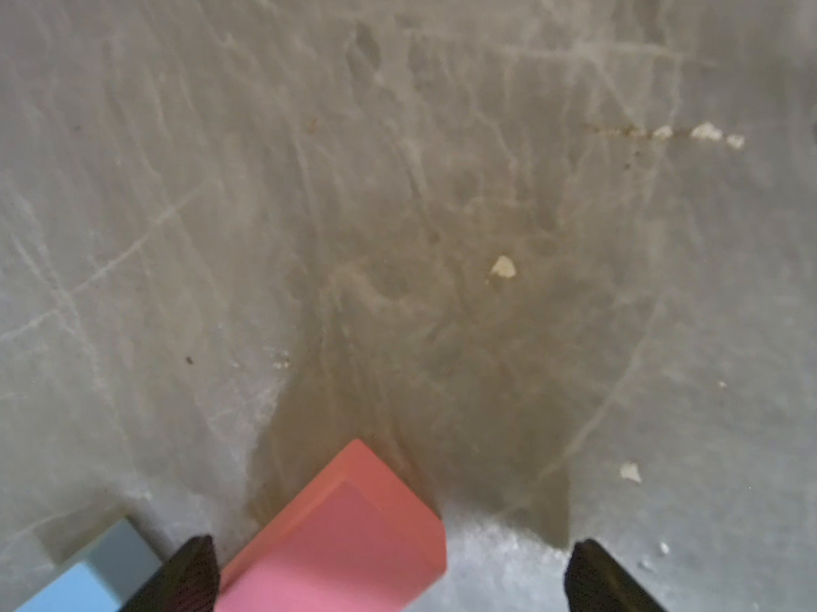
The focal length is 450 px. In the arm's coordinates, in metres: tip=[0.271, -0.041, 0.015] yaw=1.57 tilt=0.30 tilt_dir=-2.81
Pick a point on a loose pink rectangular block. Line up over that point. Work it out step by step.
Loose pink rectangular block: at (320, 590)
Spot straight below the gripper: (382, 564)
Error right in the picture ~ -0.013 m
Error up in the picture ~ -0.005 m
Picture right, in the arm's axes = (cos(yaw), sin(yaw)) = (cos(1.57), sin(1.57)) = (0.001, 1.000)
Picture up, in the arm's axes = (-sin(yaw), cos(yaw)) = (-1.000, 0.001)
Move = error right * picture right + error up * picture up = -0.013 * (0.001, 1.000) + (-0.005) * (-1.000, 0.001) = (0.005, -0.013) m
New position = tip + move = (0.271, -0.041) + (0.005, -0.013) = (0.276, -0.054) m
Length of the move = sqrt(0.005**2 + (-0.013)**2) = 0.014 m
Lined up to begin with (within 0.02 m)? 0.014 < 0.02, so yes
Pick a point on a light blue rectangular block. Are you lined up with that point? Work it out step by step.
Light blue rectangular block: at (69, 609)
Spot straight below the gripper: (382, 564)
Error right in the picture ~ -0.072 m
Error up in the picture ~ -0.014 m
Picture right, in the arm's axes = (cos(yaw), sin(yaw)) = (cos(1.57), sin(1.57)) = (0.001, 1.000)
Picture up, in the arm's axes = (-sin(yaw), cos(yaw)) = (-1.000, 0.001)
Move = error right * picture right + error up * picture up = -0.072 * (0.001, 1.000) + (-0.014) * (-1.000, 0.001) = (0.014, -0.072) m
New position = tip + move = (0.271, -0.041) + (0.014, -0.072) = (0.285, -0.113) m
Length of the move = sqrt(0.014**2 + (-0.072)**2) = 0.073 m
Lined up (within 0.02 m)? 0.073 >= 0.02, so no
